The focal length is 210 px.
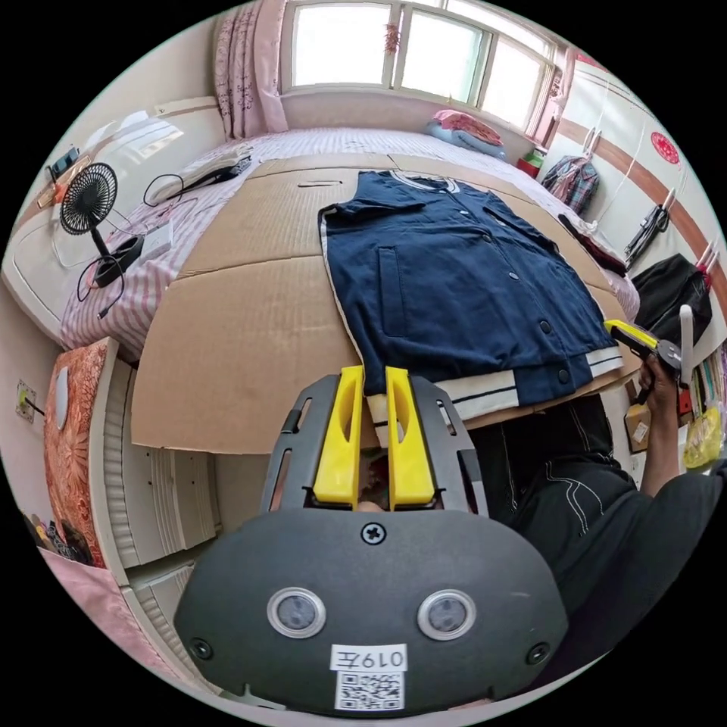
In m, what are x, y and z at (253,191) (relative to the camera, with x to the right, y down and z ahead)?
(-0.374, -0.587, 0.499)

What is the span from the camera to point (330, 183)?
517mm

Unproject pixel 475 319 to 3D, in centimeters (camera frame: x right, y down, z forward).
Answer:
(16.7, -7.6, 29.6)

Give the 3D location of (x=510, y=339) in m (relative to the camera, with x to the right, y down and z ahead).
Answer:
(0.222, -0.046, 0.285)

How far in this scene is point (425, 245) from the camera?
1.176 ft

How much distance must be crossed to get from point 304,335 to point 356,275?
121mm

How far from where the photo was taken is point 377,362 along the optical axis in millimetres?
256

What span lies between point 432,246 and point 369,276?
161 mm

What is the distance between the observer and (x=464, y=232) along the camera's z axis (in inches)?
15.70

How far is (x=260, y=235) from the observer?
37.5 centimetres

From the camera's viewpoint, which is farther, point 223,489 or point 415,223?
point 223,489

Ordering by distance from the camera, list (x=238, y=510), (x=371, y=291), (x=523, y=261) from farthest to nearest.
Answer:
(x=238, y=510)
(x=523, y=261)
(x=371, y=291)

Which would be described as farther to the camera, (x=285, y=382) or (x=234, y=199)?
(x=234, y=199)

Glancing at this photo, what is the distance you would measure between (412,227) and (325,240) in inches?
7.52

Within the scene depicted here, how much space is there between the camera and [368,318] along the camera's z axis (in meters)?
0.275

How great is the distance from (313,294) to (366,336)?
0.377 feet

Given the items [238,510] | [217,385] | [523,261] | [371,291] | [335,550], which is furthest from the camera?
[238,510]

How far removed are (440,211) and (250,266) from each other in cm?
47.2

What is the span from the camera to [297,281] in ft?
1.043

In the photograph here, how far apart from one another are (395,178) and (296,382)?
742 mm

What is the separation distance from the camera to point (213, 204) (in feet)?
1.567

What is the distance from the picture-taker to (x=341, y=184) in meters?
0.514

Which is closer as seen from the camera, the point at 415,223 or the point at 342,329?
the point at 342,329
